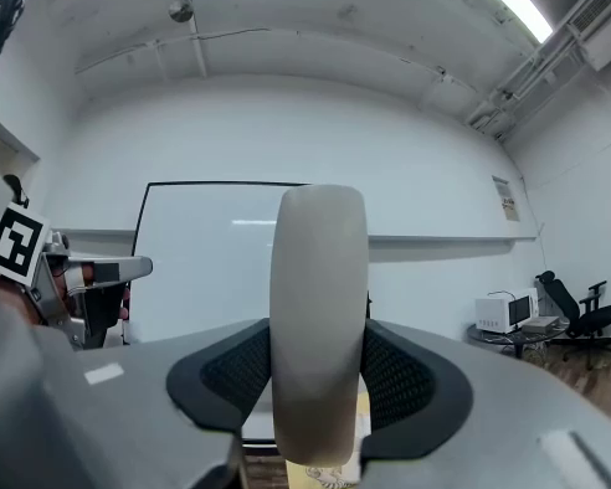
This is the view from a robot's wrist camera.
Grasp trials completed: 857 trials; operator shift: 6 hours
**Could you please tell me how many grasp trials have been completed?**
857 grasp trials have been completed.

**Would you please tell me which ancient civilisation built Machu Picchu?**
Machu Picchu was built by the Inca civilisation.

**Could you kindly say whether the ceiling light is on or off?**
The ceiling light is on.

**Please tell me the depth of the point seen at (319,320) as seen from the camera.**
0.3 feet

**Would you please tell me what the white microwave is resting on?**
On a dark table

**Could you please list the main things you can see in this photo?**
I can see a smooth whitish object between gripper fingers, a whiteboard, a microwave on a table, an office chair and a black-and-white square marker.

